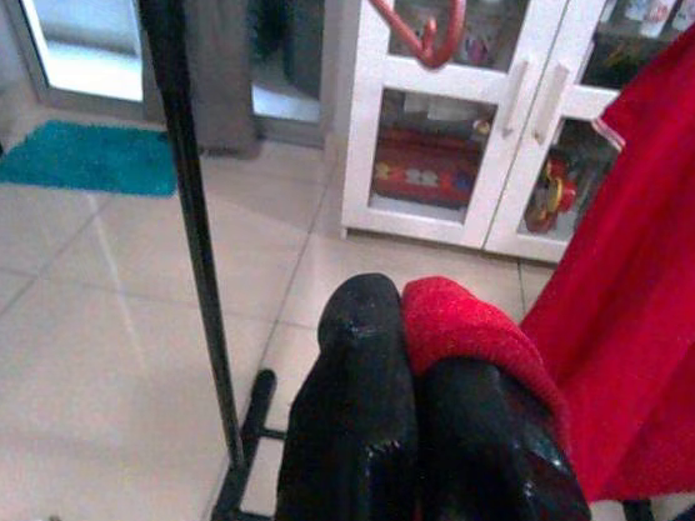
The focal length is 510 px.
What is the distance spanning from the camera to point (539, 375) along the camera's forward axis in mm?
67

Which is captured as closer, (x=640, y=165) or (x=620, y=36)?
(x=640, y=165)

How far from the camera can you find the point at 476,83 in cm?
97.0

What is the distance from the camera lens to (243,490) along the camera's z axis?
81.1 centimetres

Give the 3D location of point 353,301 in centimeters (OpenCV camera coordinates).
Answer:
(0.1, 0.6, 7.7)

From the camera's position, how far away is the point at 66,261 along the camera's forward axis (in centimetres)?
115.9

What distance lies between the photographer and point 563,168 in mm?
1082

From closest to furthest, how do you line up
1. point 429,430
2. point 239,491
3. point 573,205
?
point 429,430, point 239,491, point 573,205

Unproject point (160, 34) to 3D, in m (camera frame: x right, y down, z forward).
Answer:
(-0.134, -0.162, 0.361)

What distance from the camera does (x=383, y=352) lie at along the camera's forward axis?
0.065m

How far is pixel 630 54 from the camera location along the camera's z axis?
93.1 cm

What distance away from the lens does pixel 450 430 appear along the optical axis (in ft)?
0.197

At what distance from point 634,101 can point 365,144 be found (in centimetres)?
69.2

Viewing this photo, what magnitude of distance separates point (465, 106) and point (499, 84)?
0.099m

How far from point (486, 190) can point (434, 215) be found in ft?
0.490

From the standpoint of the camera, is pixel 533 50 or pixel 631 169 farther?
pixel 533 50

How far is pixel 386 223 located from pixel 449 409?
1.178 metres

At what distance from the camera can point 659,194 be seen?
0.446 m

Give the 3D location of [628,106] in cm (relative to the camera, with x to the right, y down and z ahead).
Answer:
(26.3, -14.4, 45.9)

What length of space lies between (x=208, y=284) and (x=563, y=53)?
0.763 m

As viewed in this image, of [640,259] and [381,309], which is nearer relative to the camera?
[381,309]

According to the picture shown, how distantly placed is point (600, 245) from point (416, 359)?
1.631 feet

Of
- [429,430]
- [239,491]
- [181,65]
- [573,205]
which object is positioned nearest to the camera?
[429,430]
